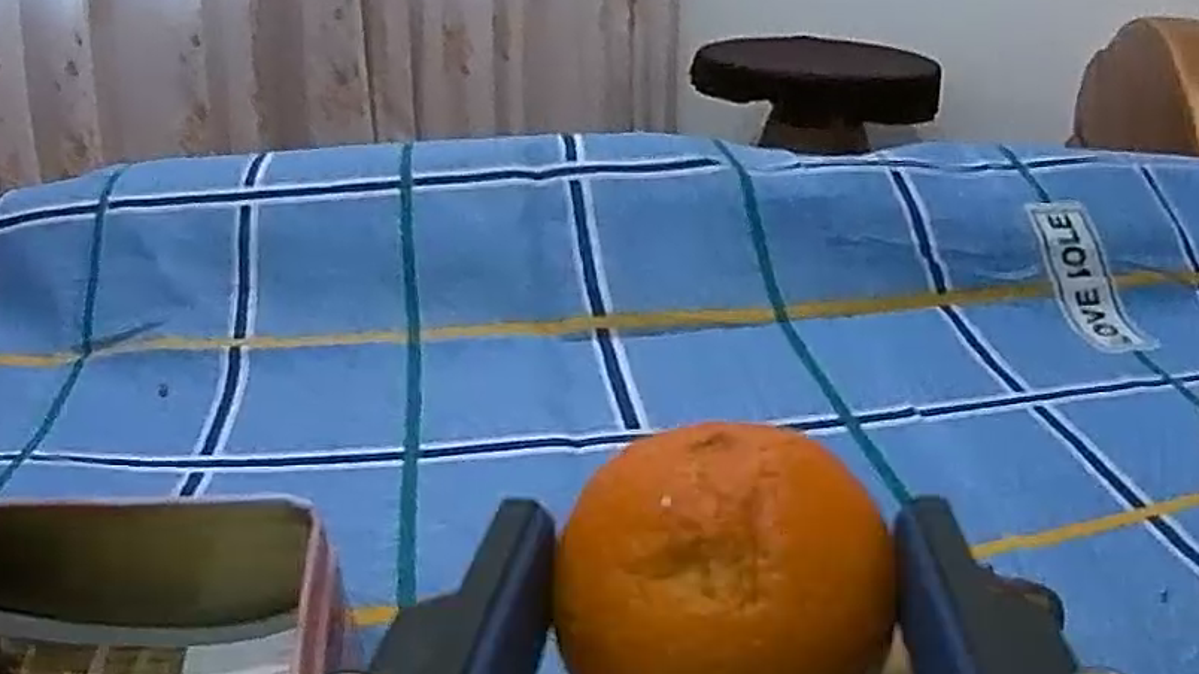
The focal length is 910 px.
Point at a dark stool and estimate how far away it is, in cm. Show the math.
Pixel: (817, 84)
Edges: (692, 86), (938, 104)
Span in pixels = sqrt((938 - 692)^2 + (104 - 86)^2) = 247 px
Actual span ≈ 57.7 cm
Distance from the camera = focal length * actual span / span in pixels = 910 * 57.7 / 247 = 212.6 cm
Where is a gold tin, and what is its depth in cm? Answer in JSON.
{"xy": [78, 540], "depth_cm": 18.1}
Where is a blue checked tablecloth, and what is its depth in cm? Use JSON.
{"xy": [598, 287], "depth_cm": 38.5}
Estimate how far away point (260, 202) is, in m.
0.38
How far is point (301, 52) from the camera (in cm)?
127.1
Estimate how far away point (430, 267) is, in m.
0.38
